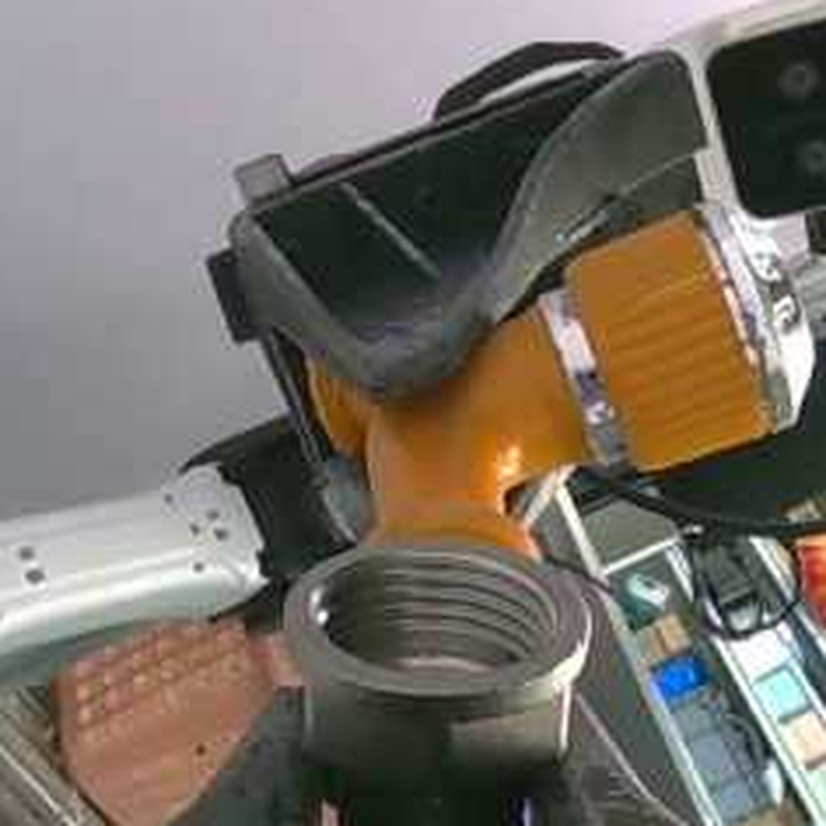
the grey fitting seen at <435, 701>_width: 2.3 centimeters
